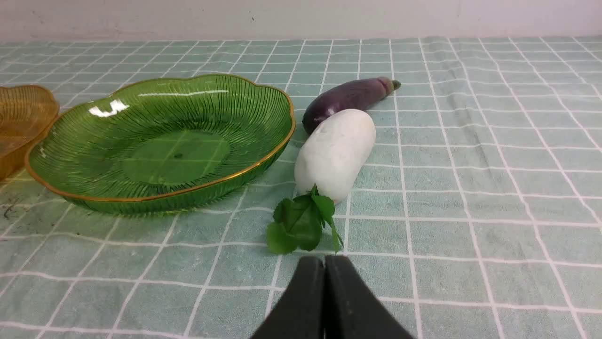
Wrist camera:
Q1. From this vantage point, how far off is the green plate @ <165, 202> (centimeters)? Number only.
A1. 33.1

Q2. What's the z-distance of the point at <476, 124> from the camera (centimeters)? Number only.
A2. 46.2

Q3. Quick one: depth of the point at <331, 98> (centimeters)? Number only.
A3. 44.1

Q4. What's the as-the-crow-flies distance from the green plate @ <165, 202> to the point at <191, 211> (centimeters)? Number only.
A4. 3.7

